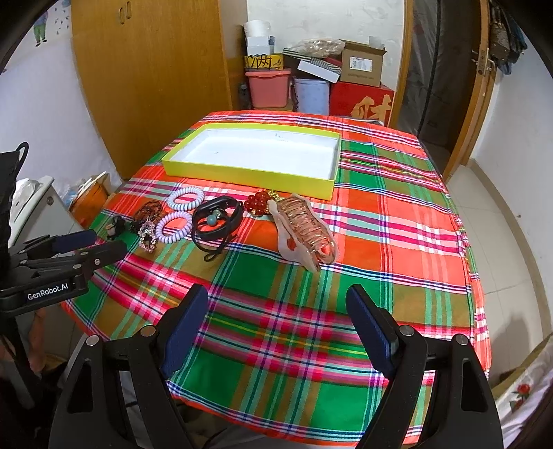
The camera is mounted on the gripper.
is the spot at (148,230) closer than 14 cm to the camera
Nope.
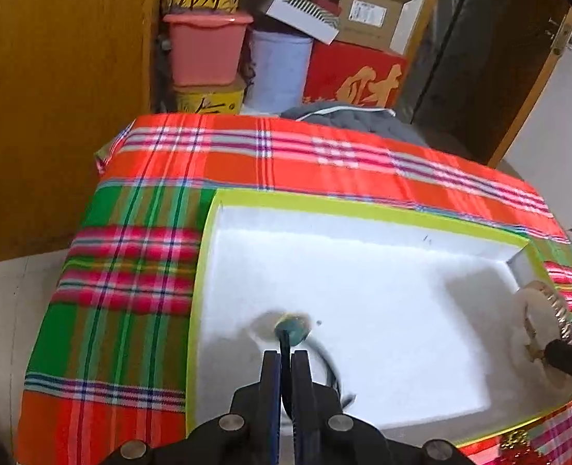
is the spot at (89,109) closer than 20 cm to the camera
Nope.
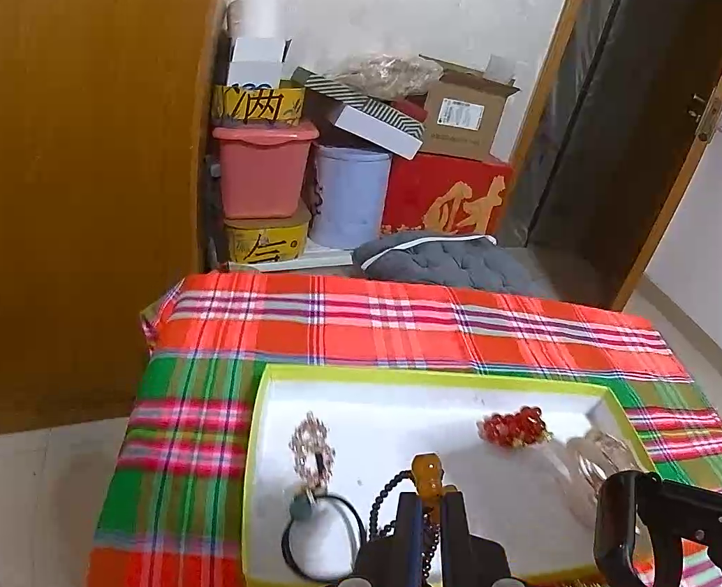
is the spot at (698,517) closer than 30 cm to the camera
Yep.
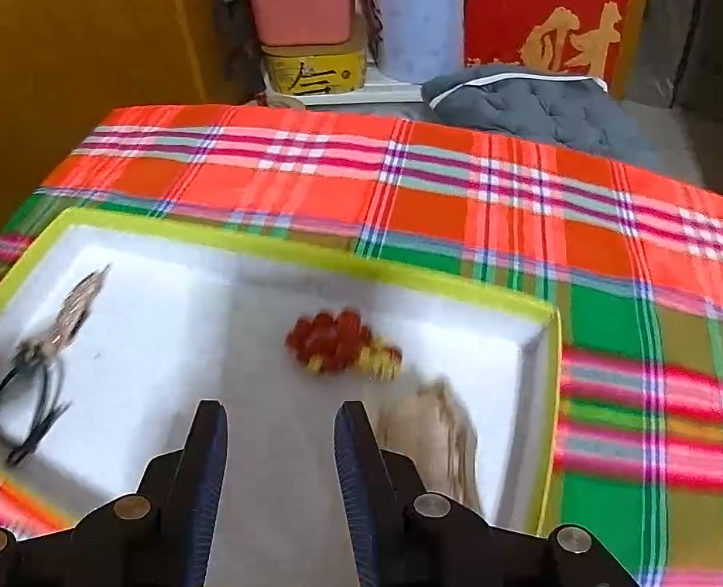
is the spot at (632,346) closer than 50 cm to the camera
Yep.
